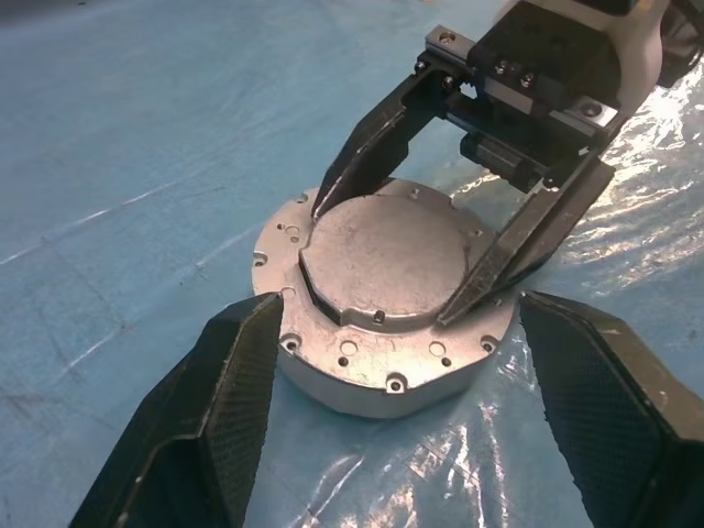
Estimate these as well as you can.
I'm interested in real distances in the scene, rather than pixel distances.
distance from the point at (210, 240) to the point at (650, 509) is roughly 19.4cm
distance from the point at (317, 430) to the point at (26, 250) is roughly 16.4cm
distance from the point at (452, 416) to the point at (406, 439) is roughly 2.0cm
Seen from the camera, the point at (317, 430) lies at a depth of 15.7cm.
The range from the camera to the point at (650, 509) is 6.2cm.
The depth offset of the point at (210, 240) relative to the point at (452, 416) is 4.9cm.
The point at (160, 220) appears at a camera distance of 21.9cm.
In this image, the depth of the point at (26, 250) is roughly 20.2cm.
